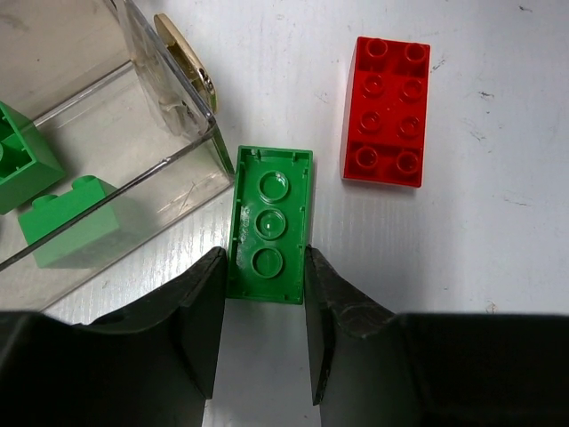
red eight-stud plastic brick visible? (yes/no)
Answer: Yes.
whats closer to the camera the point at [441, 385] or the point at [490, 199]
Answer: The point at [441, 385] is closer.
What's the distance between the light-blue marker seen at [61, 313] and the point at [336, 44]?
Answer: I can't answer that: there isn't a light-blue marker in the photo.
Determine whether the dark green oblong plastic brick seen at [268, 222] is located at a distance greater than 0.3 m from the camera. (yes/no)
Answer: No.
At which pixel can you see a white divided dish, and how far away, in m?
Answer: I can't spot any white divided dish.
